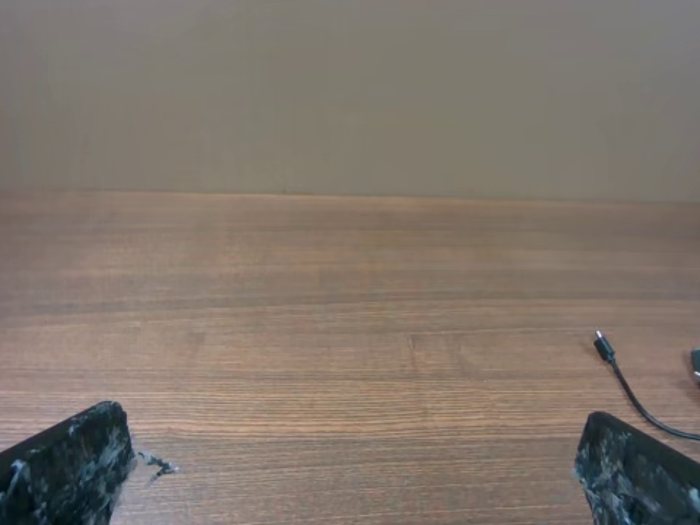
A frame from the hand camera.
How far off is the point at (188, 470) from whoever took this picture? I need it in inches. 10.7 in.
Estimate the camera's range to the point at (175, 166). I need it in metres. 0.597 m.
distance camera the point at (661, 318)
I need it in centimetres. 41.2 cm.
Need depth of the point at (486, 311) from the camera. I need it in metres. 0.413 m.
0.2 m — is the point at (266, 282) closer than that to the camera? No.
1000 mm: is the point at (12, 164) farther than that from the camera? No.
